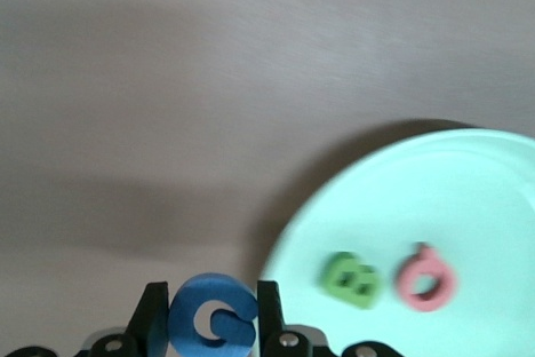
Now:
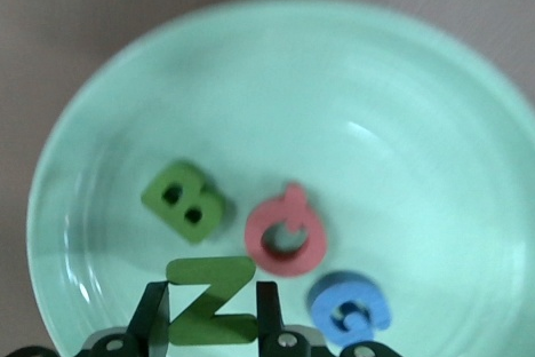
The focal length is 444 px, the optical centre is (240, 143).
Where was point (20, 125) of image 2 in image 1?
[211, 265]
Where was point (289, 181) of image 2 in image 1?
[418, 244]
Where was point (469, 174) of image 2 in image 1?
[532, 205]
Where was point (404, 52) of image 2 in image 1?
[484, 146]
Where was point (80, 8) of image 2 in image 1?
[247, 169]
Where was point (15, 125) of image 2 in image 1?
[208, 266]
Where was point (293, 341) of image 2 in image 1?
on the gripper
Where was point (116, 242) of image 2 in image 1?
hidden
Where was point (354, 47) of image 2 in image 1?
[451, 150]
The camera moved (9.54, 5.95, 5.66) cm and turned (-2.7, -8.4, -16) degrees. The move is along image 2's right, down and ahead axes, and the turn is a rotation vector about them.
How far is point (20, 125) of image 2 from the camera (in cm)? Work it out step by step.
Same point in image 1: (211, 265)
Lens distortion: small
Corrected for the turn = (211, 265) rotated by (2.7, 8.4, 16) degrees = (246, 239)
Parallax in x = 246 − 20 = 226 px
Pixels from centre = 246 − 240 = 6 px
Depth = (focal length × move right − pixels from centre × move ahead) ÷ parallax = (444 × 9.54 − 6 × 5.66) ÷ 226 = (4235.76 − 33.96) ÷ 226 = 4201.8 ÷ 226 = 18.6 cm
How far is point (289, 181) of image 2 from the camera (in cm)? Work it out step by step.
Same point in image 1: (418, 244)
Lens distortion: small
Corrected for the turn = (418, 244) rotated by (2.7, 8.4, 16) degrees = (460, 285)
Parallax in x = 460 − 289 = 171 px
Pixels from centre = 460 − 240 = 220 px
Depth = (focal length × move right − pixels from centre × move ahead) ÷ parallax = (444 × 9.54 − 220 × 5.66) ÷ 171 = (4235.76 − 1245.2) ÷ 171 = 2990.56 ÷ 171 = 17.5 cm
